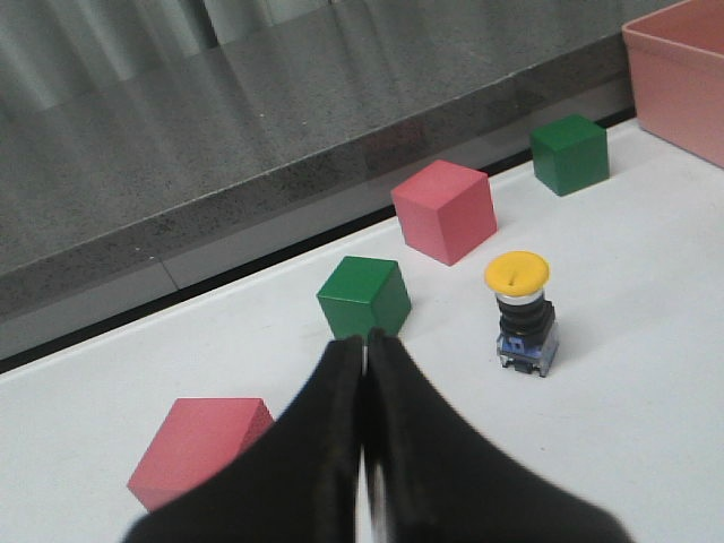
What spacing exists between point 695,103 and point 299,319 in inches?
14.64

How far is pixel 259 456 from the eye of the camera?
7.0cm

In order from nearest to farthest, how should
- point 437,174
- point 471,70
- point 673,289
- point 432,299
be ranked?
point 673,289, point 432,299, point 437,174, point 471,70

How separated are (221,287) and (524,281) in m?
0.324

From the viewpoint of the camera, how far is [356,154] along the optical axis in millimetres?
510

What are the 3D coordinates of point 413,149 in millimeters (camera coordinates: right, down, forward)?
(47, -92, 519)

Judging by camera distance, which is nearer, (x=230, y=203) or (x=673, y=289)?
(x=673, y=289)

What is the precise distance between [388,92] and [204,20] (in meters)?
0.666

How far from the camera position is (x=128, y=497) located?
1.238 feet

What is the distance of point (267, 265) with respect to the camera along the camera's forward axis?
557mm

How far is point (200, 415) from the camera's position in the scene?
0.332m

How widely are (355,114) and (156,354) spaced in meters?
0.290

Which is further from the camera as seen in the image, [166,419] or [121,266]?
[121,266]

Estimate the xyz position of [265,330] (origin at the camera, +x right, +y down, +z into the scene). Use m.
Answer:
(-0.083, 0.070, 0.476)

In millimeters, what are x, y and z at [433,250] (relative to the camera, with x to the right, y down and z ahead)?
(61, 2, 479)

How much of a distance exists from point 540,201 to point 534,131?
6.7cm

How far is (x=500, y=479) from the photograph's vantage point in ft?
0.206

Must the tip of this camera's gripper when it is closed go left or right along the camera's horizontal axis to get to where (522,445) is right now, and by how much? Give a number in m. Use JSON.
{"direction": "right", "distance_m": 0.092}

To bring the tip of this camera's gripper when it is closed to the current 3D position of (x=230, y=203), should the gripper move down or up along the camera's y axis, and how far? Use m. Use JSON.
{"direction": "up", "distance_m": 0.075}

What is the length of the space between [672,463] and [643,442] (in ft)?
0.055

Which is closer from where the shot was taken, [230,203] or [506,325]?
[506,325]

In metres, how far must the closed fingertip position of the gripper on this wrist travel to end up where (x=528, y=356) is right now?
0.259

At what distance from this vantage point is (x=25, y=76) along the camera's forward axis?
1027 mm

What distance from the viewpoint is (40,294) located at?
51.2 cm

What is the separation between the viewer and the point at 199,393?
43.9cm

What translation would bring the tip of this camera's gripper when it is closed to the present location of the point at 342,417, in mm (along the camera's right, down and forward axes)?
(-3, -9, -35)

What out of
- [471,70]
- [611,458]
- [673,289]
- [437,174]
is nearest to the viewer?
[611,458]
